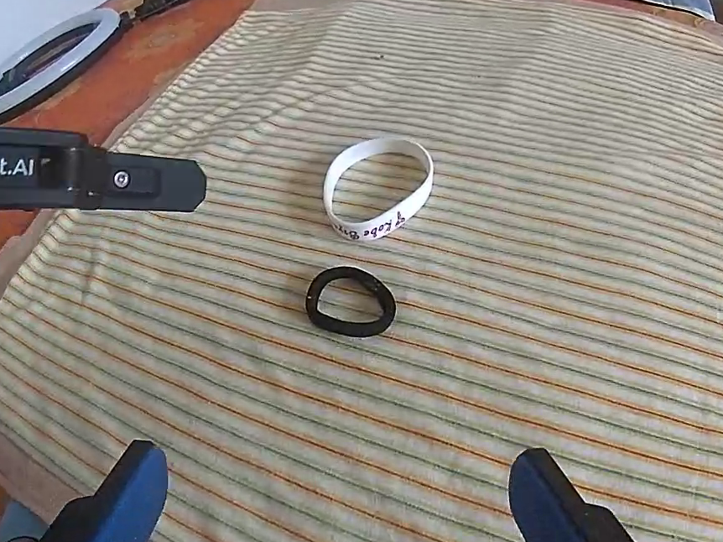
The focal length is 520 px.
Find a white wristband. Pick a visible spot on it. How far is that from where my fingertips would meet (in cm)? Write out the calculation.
Where the fingertips would meet: at (336, 449), depth: about 12.9 cm
White wristband: at (367, 229), depth: about 25.2 cm
Ahead = object depth - fingertip depth = 25.2 - 12.9 = 12.3 cm
Right of the fingertips: about 1.6 cm
Down from the fingertips: about -7.5 cm
Straight-line distance = sqrt(ahead^2 + right^2 + down^2) = sqrt(12.3^2 + 1.6^2 + (-7.5)^2) = 14.5 cm
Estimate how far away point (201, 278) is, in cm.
26.4
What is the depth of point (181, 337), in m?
0.248
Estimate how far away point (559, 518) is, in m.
0.083
